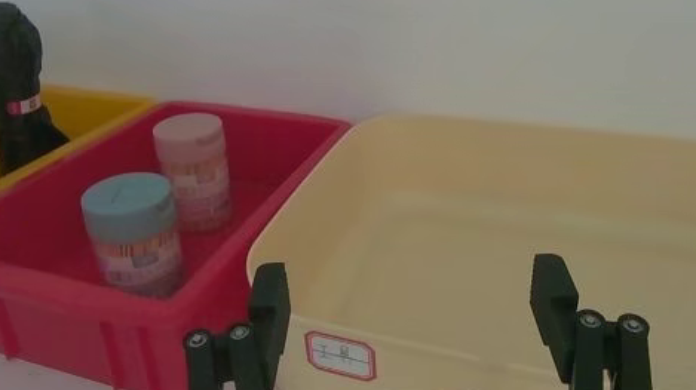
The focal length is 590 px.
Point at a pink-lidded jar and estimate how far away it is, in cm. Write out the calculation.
Position in the image: (187, 141)
Edges: (185, 115), (204, 231)
Size in the image = √((204 - 185)² + (231 - 115)²) = 118 px
Real size ≈ 8.8 cm
Depth = focal length · real size / size in the image = 590 · 8.8 / 118 = 44.0 cm
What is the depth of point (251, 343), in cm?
14.2
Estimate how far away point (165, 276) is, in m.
0.345
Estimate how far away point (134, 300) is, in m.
0.276
